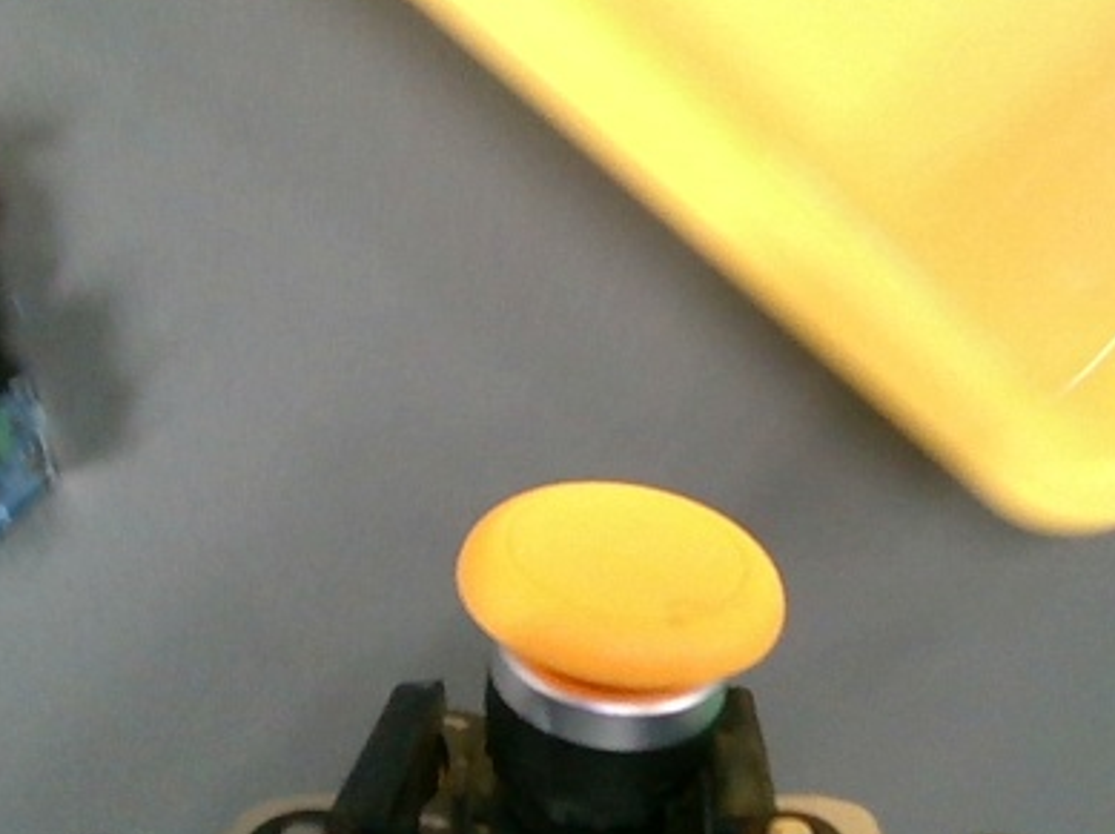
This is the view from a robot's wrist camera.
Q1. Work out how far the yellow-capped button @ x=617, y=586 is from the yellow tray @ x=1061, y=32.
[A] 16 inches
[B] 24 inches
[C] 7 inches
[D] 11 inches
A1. C

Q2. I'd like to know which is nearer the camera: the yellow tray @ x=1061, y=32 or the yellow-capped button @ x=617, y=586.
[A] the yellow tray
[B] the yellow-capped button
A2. B

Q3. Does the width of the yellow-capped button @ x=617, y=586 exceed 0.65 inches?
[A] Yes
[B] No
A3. A

